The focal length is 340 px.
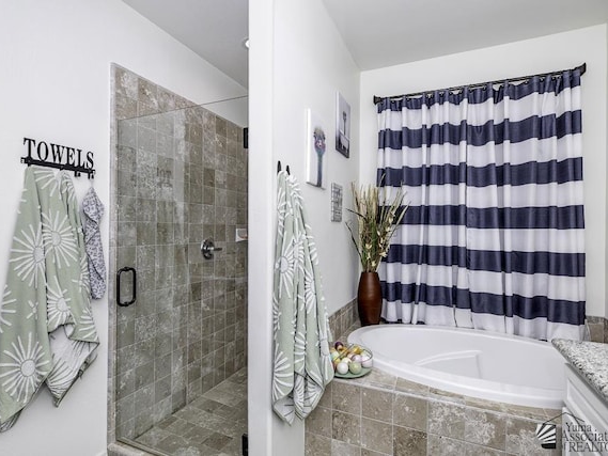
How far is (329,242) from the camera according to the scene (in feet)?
6.74

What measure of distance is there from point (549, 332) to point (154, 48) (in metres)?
2.97

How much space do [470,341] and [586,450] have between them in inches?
46.8

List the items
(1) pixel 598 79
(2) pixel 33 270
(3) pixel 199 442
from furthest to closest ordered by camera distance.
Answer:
(1) pixel 598 79
(3) pixel 199 442
(2) pixel 33 270

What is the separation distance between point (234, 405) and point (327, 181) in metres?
1.39

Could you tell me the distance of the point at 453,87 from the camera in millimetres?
2444

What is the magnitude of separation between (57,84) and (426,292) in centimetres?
246

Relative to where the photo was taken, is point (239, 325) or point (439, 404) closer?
point (439, 404)

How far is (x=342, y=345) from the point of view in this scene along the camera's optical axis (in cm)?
185

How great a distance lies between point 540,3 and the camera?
191 cm

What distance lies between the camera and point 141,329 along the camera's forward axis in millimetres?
1882

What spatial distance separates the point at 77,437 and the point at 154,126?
63.7 inches

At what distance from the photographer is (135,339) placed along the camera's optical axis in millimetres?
1863

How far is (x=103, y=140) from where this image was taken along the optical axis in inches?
69.3

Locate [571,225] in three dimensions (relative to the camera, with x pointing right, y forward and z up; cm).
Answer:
(159, 209, 1)

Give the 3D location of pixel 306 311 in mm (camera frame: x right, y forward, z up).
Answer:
(7, 1417, -346)

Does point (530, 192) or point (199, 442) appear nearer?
point (199, 442)

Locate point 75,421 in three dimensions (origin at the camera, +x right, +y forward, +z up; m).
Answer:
(-1.09, 1.60, -0.92)

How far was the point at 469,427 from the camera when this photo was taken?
1.37m

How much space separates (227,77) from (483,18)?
174cm

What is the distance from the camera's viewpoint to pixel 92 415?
169 centimetres

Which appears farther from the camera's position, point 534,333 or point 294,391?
point 534,333

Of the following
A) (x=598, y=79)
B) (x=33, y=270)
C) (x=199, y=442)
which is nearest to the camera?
(x=33, y=270)
